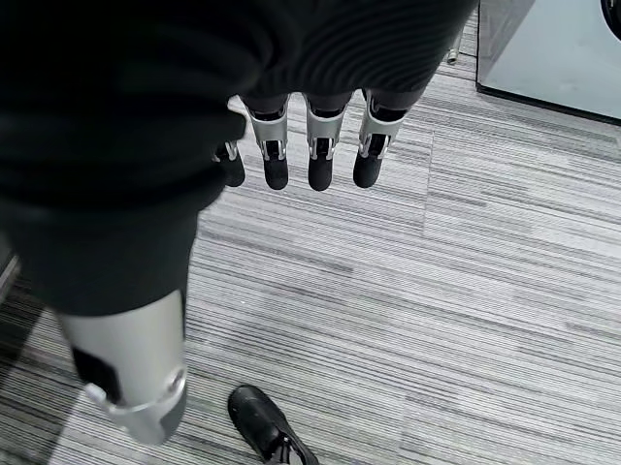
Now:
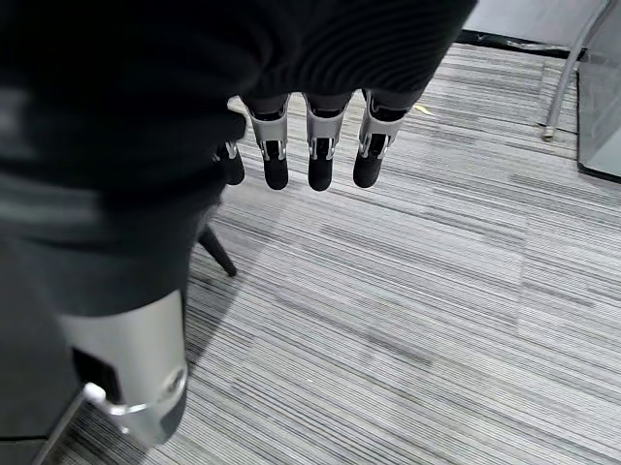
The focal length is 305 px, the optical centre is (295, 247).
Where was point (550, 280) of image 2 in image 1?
[450, 187]
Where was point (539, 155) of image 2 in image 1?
[444, 78]
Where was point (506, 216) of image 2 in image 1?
[415, 135]
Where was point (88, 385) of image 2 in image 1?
on the gripper
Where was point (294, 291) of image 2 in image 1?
[222, 221]
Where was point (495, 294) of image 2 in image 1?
[405, 204]
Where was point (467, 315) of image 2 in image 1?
[382, 225]
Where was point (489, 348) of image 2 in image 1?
[400, 249]
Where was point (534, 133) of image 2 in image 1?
hidden
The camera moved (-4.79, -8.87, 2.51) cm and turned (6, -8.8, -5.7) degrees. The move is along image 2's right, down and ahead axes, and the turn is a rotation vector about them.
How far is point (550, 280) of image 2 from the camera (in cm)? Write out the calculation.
In image 1: (450, 187)
Lens distortion: small
With the camera's turn undone = (450, 187) rotated by (-6, 8.8, 5.7) degrees = (516, 235)
Shift in y = 235 - 280 = -45 px
Pixels from centre = 235 - 247 = -12 px
Depth = (focal length * move down - pixels from centre * move ahead) / shift = (305 * (-8.87) - (-12) * 2.51) / (-45) = (-2705.35 - (-30.12)) / (-45) = -2675.23 / (-45) = 59.4 cm
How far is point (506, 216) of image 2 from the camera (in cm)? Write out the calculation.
In image 1: (415, 135)
Lens distortion: small
With the camera's turn undone = (415, 135) rotated by (-6, 8.8, 5.7) degrees = (478, 178)
Shift in y = 178 - 216 = -38 px
Pixels from centre = 178 - 247 = -69 px
Depth = (focal length * move down - pixels from centre * move ahead) / shift = (305 * (-8.87) - (-69) * 2.51) / (-38) = (-2705.35 - (-173.19)) / (-38) = -2532.16 / (-38) = 66.6 cm
